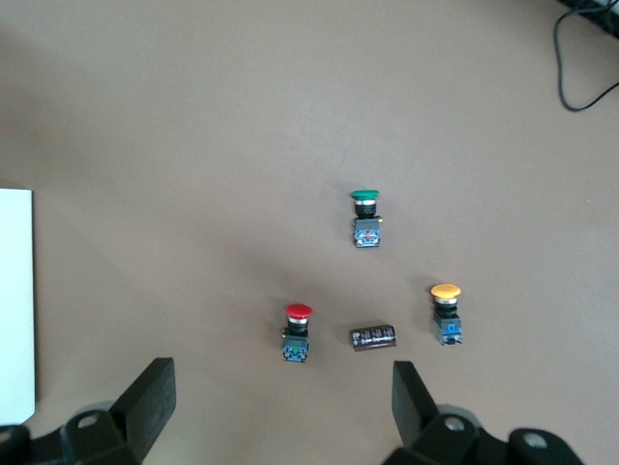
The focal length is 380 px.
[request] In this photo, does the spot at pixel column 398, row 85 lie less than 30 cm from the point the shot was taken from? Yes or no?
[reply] No.
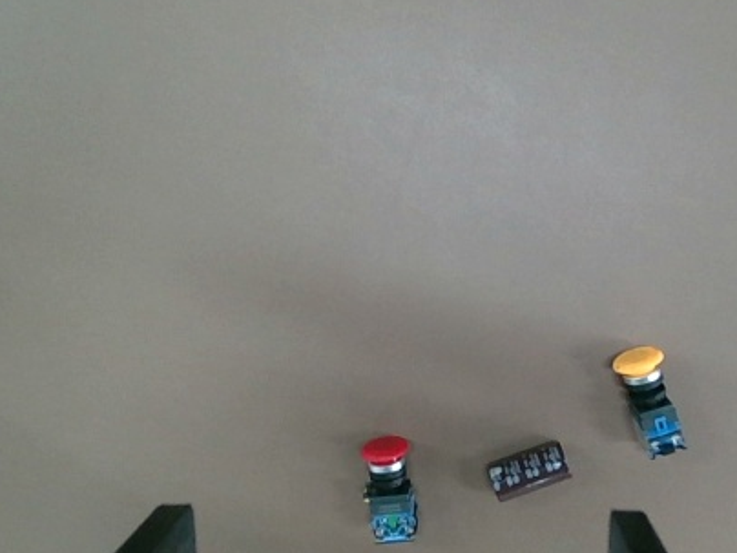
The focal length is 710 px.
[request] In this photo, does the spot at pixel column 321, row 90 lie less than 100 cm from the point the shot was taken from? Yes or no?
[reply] Yes.
